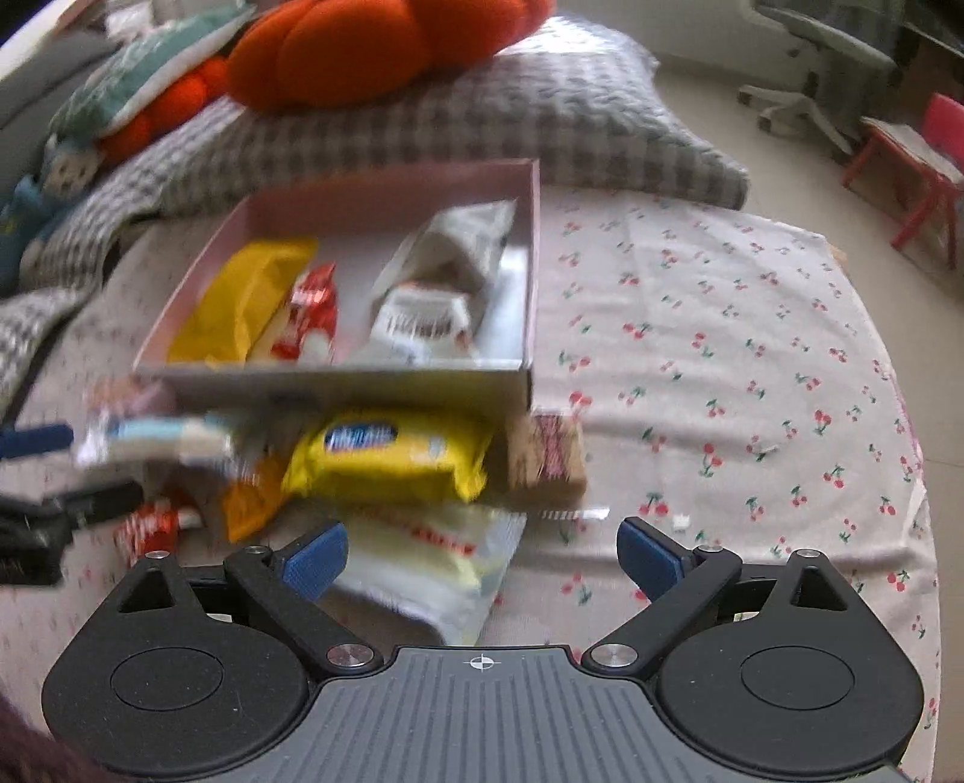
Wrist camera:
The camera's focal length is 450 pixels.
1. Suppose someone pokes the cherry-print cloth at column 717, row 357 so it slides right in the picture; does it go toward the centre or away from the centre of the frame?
away from the centre
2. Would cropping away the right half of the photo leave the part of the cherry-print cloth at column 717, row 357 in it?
no
